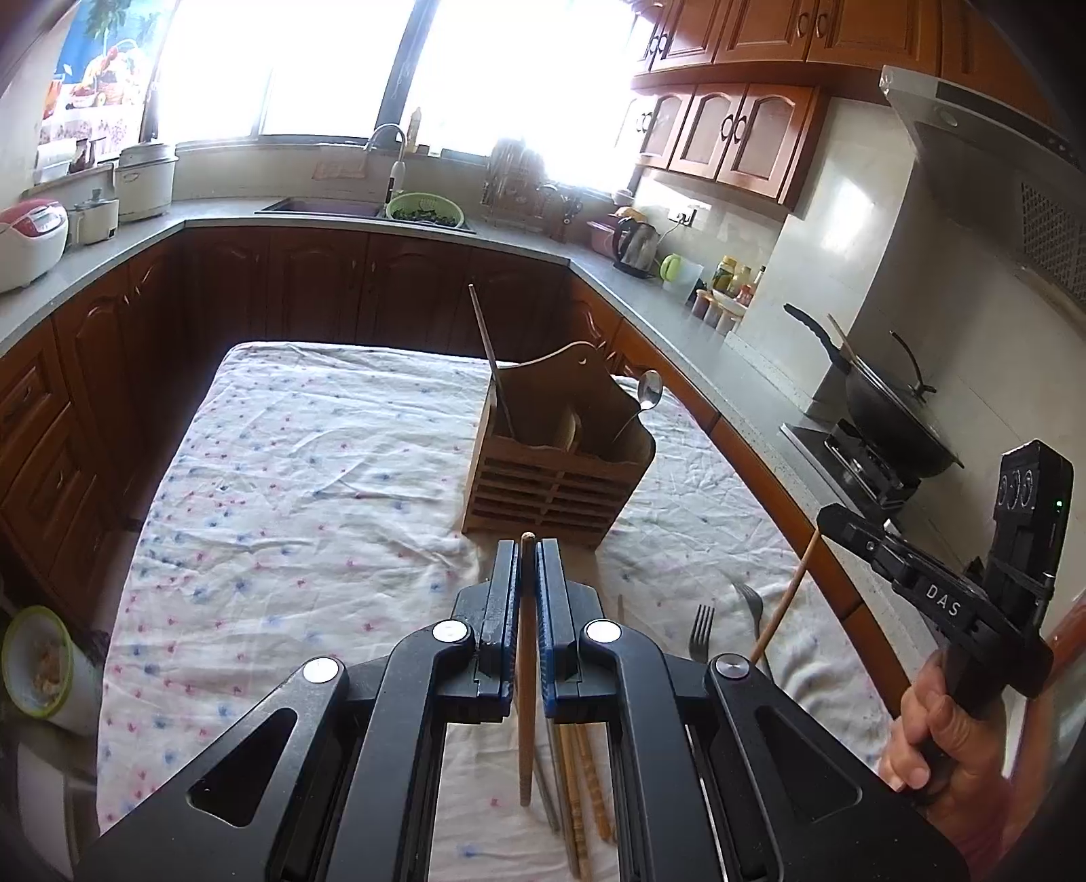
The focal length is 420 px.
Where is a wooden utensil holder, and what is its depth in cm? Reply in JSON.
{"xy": [557, 467], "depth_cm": 34.8}
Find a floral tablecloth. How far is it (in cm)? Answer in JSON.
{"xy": [305, 489], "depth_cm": 36.9}
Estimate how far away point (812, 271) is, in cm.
81.3
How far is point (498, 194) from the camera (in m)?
1.530
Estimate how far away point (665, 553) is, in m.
0.443
